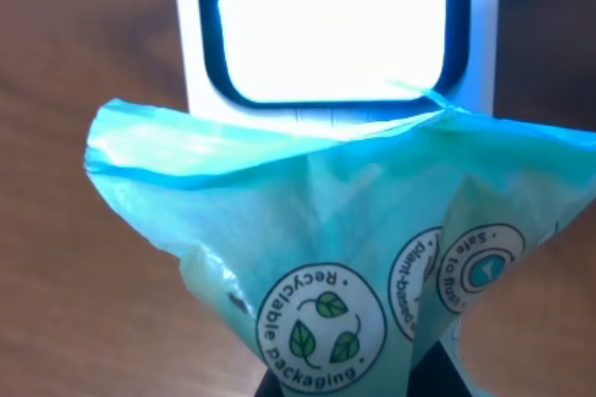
Question: Relative to the gripper's current aim, how far over and up or down is the teal packet located at (x=344, y=233)? Answer in a sentence.
Answer: Before approaching the teal packet located at (x=344, y=233), the arm must first move 0.0 cm right and 4.1 cm up.

Question: Give me the depth of the teal packet located at (x=344, y=233). Answer in a sentence.
Answer: Measured from the camera, the teal packet located at (x=344, y=233) is 6.1 cm away.

